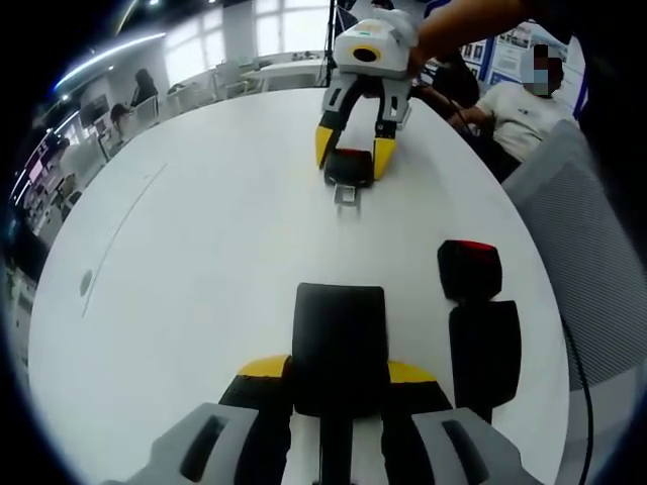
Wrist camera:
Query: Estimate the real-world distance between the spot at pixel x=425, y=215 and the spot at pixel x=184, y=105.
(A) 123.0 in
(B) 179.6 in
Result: (B)
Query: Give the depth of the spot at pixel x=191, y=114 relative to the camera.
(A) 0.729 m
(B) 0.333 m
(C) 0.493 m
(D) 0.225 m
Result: (C)
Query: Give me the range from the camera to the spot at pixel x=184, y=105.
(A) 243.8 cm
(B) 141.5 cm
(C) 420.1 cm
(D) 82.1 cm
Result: (A)
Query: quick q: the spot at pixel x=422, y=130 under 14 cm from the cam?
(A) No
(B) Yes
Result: (A)
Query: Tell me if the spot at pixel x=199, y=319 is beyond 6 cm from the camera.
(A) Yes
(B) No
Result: (A)
